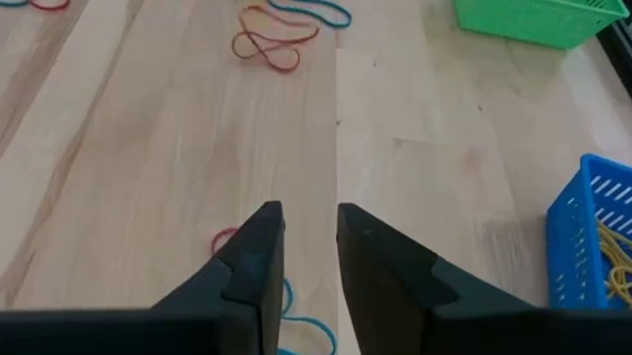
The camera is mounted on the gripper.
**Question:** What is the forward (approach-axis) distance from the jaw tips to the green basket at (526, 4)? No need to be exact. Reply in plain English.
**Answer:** 33 centimetres in the pointing direction.

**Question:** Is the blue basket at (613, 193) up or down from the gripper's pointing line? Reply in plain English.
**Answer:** In the gripper frame, pointing straight at the blue basket at (613, 193) requires the gripper to move down.

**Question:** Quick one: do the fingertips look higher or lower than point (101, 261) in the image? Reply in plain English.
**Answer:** The fingertips are higher in the image.

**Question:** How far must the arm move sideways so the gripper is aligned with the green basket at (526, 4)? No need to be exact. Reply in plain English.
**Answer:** For the green basket at (526, 4): 24 centimetres to the right.

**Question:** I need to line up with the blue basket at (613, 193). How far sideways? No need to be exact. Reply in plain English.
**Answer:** Probably 23 centimetres to the right.

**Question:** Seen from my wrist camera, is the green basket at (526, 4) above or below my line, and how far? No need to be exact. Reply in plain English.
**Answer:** Jog 5 centimetres up.

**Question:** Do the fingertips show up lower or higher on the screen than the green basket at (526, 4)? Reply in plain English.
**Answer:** The fingertips are lower in the image.

